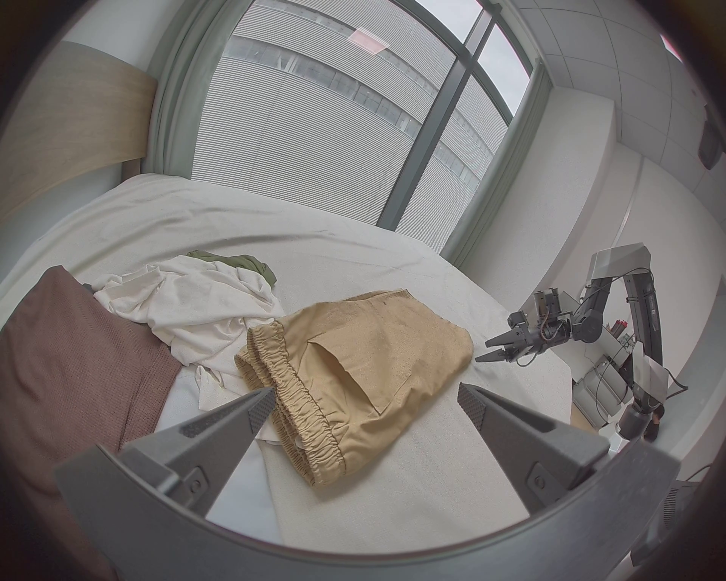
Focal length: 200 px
Query: Would you say pixel (x=244, y=222) sits under 70 centimeters away from the camera?
Result: yes
Query: Taking depth into account, what's the distance between pixel (x=353, y=375) and pixel (x=439, y=229)?
Result: 180.7 centimeters
Query: Length of the straight line joining pixel (x=346, y=353) and pixel (x=317, y=216)?
Result: 83.4 centimeters
